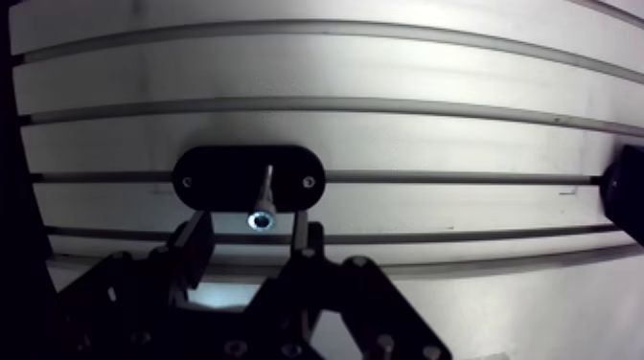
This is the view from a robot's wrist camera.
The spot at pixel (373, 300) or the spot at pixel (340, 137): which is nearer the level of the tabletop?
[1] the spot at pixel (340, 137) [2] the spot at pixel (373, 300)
1
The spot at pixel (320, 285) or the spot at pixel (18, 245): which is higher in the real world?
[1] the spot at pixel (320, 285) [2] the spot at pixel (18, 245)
1
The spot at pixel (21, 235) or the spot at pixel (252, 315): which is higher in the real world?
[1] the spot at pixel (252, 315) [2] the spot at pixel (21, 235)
1
